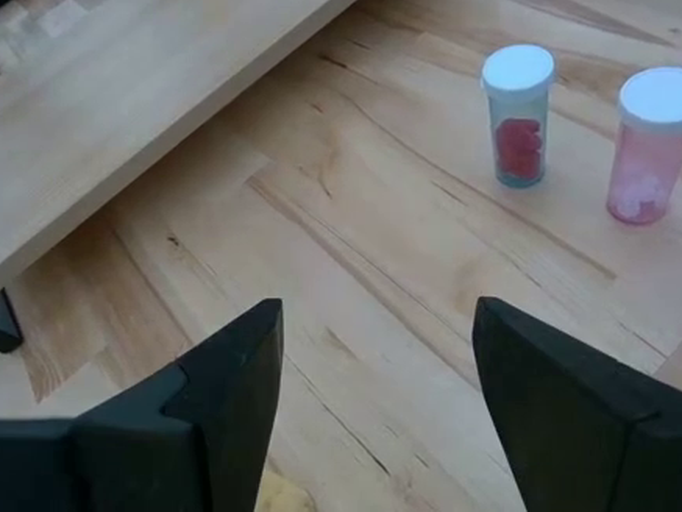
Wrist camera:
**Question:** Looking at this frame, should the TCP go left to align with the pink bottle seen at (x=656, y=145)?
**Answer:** No.

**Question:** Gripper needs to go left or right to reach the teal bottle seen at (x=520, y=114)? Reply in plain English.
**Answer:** To reach the teal bottle seen at (x=520, y=114), the hand has to go right.

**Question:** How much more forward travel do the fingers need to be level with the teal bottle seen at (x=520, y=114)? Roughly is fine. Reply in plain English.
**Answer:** Measured along the approach axis, the fingertips are short of the teal bottle seen at (x=520, y=114) by 11 cm.

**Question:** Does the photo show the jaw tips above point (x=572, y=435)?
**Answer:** Yes.

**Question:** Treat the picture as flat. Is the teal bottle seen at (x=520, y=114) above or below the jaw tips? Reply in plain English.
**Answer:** In the picture, the teal bottle seen at (x=520, y=114) is above the jaw tips.

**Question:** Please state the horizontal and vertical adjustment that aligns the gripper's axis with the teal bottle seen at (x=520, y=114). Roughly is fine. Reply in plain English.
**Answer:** In the gripper frame, pointing the fingers straight at the teal bottle seen at (x=520, y=114) calls for a shift of 6 cm to the right and 3 cm up.

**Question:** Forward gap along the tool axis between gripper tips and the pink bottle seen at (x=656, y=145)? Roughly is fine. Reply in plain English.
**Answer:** The axial distance from the jaws to the pink bottle seen at (x=656, y=145) is 8 cm.

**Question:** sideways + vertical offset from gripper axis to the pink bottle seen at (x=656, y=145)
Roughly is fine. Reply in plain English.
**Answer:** The sideways and vertical offset from the gripper's axis to the pink bottle seen at (x=656, y=145) is 10 cm to the right and 2 cm up.

